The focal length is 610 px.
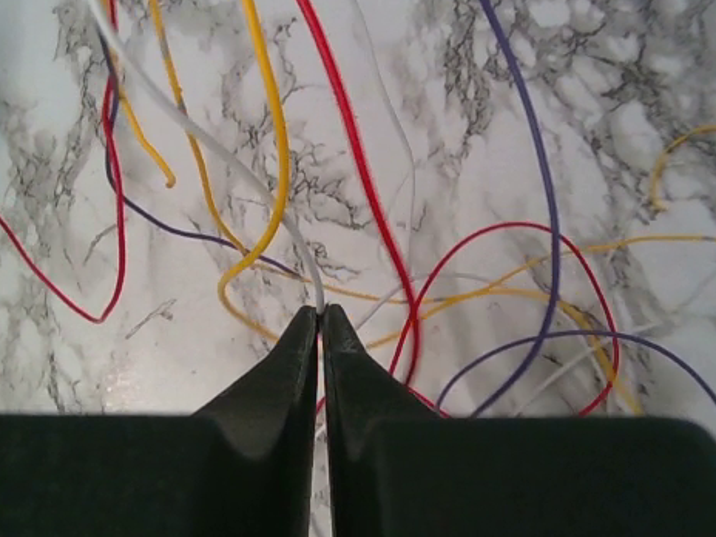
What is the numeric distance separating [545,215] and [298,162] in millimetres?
124

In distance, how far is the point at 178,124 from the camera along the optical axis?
0.33 m

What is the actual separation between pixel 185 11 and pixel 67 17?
8.1 centimetres

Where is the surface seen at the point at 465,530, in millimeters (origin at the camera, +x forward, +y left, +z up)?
(30, -5, -13)

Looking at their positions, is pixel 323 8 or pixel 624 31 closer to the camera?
pixel 624 31

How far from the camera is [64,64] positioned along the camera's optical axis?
357 millimetres

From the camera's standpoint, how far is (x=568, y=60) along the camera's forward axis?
31.8cm

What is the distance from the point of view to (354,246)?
288mm

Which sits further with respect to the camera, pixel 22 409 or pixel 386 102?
pixel 386 102

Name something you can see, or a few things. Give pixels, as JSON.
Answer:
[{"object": "wires", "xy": [280, 122]}]

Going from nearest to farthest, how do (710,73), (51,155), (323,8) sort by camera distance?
(710,73)
(51,155)
(323,8)

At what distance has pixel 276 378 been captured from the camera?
97mm

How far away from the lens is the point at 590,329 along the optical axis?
0.26m

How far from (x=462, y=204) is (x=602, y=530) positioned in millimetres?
267

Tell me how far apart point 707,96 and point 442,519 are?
13.13 inches

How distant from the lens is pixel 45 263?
30.1 cm

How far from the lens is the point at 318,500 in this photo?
10.7 cm

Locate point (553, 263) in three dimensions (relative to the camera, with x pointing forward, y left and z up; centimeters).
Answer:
(27.5, -8.7, 0.3)
